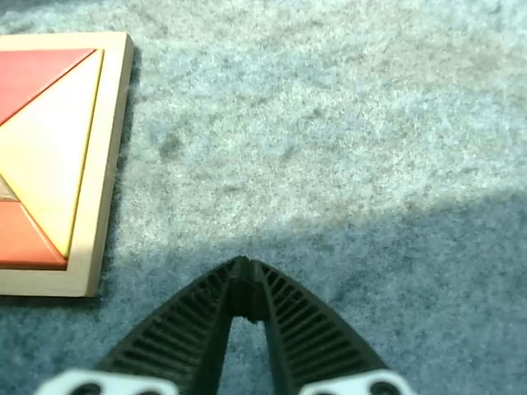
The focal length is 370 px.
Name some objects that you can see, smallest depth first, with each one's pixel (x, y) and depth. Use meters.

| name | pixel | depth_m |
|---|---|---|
| red triangle block | [23, 244] | 0.148 |
| yellow triangle block | [43, 146] | 0.160 |
| orange puzzle block | [62, 96] | 0.166 |
| red triangle block | [24, 75] | 0.170 |

